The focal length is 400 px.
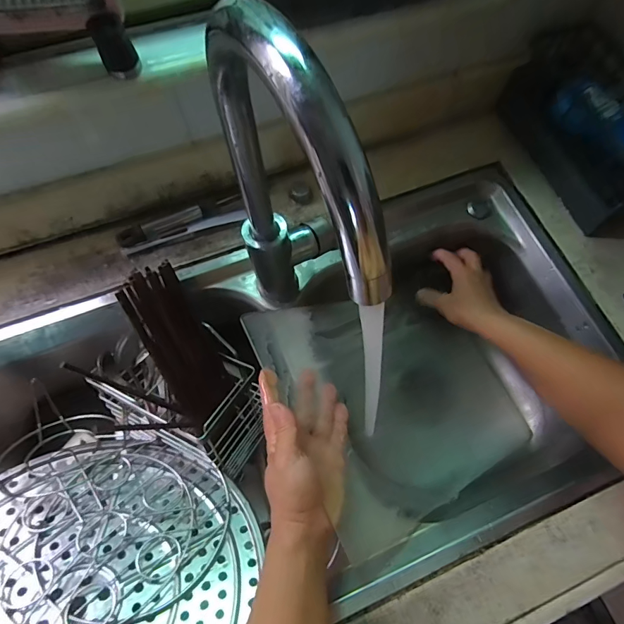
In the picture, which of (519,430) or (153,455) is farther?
(519,430)

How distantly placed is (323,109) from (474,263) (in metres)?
0.414

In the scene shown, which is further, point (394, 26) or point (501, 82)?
point (501, 82)

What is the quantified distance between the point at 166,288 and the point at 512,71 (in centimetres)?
51.8

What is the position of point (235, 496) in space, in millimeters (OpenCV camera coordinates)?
(-82, 203, 430)

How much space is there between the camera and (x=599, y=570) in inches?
13.28

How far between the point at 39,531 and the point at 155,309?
0.243 metres

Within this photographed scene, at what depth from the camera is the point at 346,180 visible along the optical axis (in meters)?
0.165

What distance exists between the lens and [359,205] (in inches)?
6.64

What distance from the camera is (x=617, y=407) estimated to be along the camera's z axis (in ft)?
1.032

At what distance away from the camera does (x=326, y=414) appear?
0.408 meters

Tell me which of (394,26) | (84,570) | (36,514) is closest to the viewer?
(84,570)

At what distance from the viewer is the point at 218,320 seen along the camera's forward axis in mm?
505

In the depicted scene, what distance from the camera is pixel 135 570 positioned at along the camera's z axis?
0.373m

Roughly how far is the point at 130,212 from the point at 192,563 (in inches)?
15.50

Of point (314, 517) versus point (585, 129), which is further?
point (585, 129)

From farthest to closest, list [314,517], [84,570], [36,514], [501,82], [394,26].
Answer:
[501,82] → [394,26] → [36,514] → [84,570] → [314,517]

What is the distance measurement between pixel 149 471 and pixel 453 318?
38.9 centimetres

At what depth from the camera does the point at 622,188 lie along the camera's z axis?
17.19 inches

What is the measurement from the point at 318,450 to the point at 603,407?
0.259 m

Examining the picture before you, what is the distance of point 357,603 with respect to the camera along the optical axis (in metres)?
0.340

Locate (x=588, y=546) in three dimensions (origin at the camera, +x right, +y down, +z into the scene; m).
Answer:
(0.264, 0.225, 0.347)

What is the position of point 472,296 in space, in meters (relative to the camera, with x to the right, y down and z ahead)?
(0.186, -0.016, 0.452)
